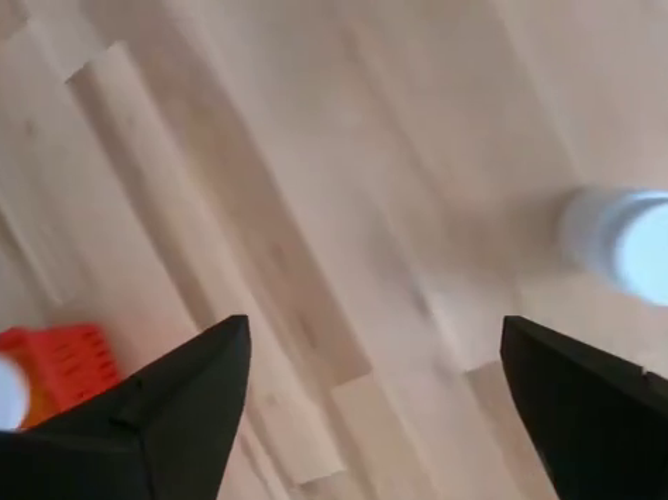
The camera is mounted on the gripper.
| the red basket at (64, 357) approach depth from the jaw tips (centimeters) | 12.2 |
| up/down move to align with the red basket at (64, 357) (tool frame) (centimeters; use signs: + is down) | 8.7 |
